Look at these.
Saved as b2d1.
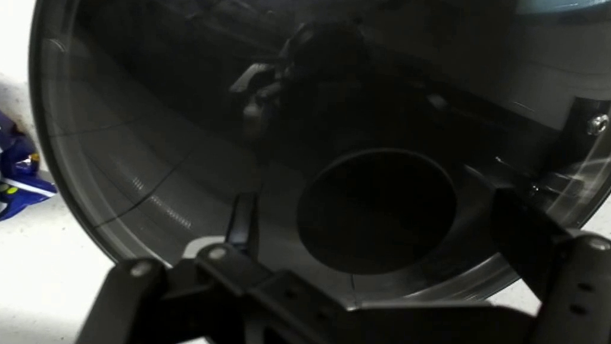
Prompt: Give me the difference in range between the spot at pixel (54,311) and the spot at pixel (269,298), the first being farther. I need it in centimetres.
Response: 25.3 cm.

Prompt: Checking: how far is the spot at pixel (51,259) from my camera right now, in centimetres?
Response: 31.2 cm.

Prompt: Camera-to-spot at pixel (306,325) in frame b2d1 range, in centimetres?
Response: 8.2 cm.

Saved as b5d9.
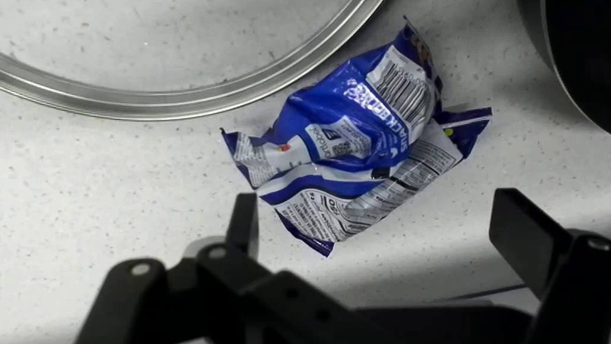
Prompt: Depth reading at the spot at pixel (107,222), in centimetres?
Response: 29.8 cm.

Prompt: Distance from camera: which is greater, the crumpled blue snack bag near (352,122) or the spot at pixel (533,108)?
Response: The spot at pixel (533,108).

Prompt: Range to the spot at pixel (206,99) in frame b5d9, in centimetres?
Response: 24.4 cm.

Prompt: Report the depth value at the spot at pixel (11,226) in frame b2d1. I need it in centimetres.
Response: 29.3 cm.

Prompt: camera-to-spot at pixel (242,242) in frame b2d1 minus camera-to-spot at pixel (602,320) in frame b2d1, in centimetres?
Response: 3.9 cm.

